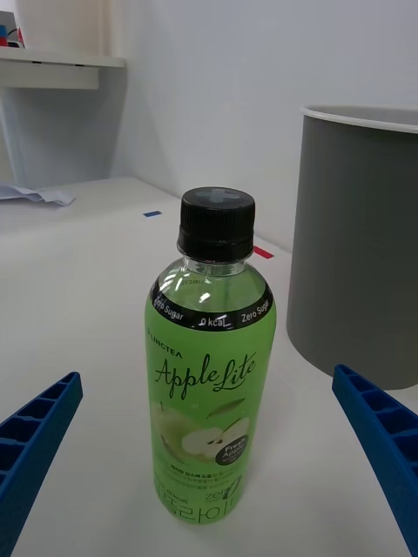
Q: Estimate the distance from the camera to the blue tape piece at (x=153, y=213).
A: 683 mm
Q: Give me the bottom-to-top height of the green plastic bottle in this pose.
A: 207 mm
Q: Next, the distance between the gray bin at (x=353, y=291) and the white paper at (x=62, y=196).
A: 619 mm
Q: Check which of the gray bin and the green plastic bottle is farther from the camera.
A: the gray bin
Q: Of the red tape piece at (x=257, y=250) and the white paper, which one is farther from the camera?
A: the white paper
